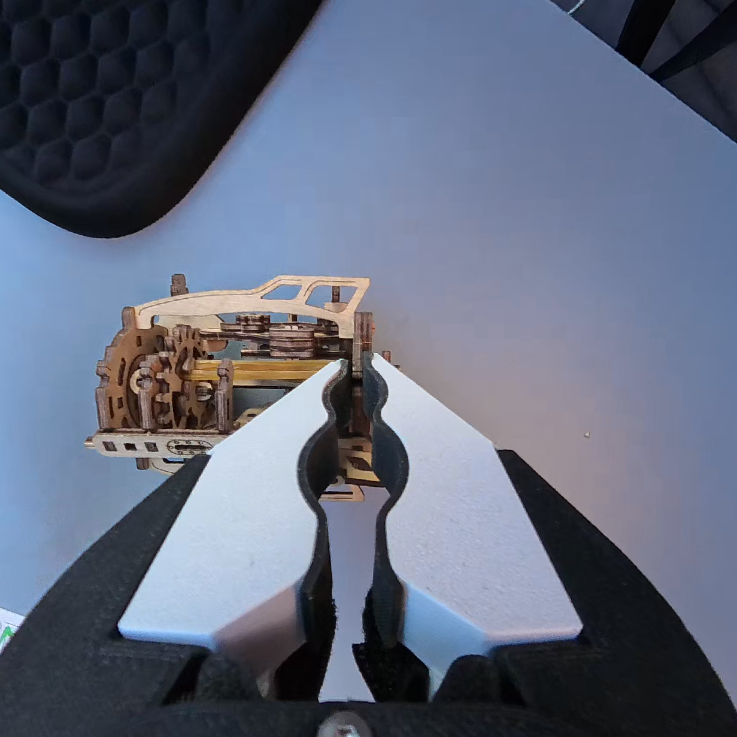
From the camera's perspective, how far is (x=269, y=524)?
7.8cm

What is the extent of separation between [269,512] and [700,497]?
0.211 metres

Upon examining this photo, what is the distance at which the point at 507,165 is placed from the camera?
214 mm

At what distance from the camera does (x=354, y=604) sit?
21.1cm

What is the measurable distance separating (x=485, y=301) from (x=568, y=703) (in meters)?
0.175

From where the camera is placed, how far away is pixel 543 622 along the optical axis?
6.3cm

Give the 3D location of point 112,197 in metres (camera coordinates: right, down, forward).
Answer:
(-0.104, -0.067, 0.199)

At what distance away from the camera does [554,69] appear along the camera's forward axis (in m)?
0.214

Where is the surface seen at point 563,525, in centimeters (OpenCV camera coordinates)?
(3.2, 2.7, 7.8)

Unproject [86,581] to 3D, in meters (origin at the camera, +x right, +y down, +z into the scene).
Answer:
(-0.042, 0.032, 0.068)

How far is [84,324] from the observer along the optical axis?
21.5cm

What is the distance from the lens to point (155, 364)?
14.5 cm

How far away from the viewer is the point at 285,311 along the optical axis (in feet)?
0.508

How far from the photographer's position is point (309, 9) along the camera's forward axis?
0.211 meters
